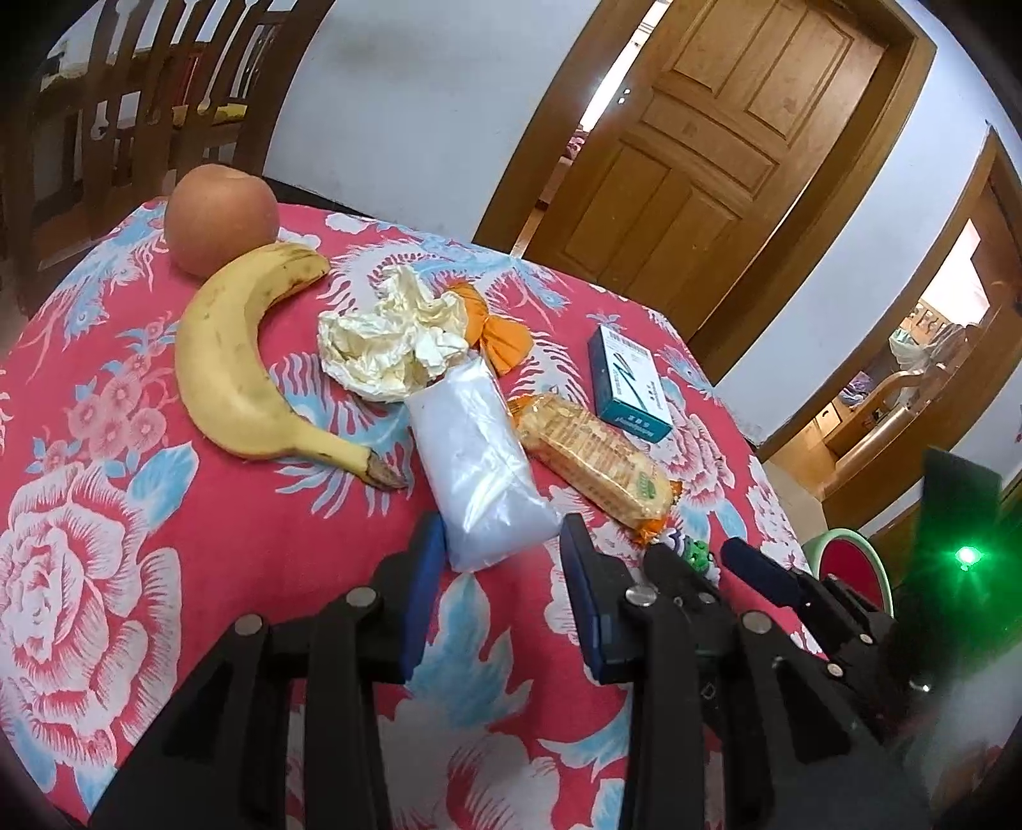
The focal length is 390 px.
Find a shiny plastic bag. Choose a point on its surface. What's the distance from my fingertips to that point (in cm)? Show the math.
Where the fingertips would meet: at (505, 524), depth ≈ 13.1 cm
Shiny plastic bag: at (495, 511), depth ≈ 12.2 cm
Forward = object depth − fingertip depth = 12.2 − 13.1 = -0.9 cm
Right of the fingertips ≈ -0.3 cm
Down from the fingertips ≈ -0.6 cm
Distance = √(forward² + right² + down²) = √((-0.9)² + (-0.3)² + (-0.6)²) = 1.1 cm
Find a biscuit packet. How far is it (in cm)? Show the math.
Position in the image: (559, 430)
Opposite edges: (518, 397), (666, 517)
Apparent size = √((666 − 518)² + (517 − 397)²) = 191 px
True size ≈ 9.5 cm
Distance from the camera = focal length × true size ÷ apparent size = 390 × 9.5 ÷ 191 = 19.4 cm
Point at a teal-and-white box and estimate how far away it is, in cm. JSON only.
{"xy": [626, 382], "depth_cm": 24.6}
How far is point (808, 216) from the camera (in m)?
0.85
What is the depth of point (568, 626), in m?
0.14
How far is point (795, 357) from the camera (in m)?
1.10
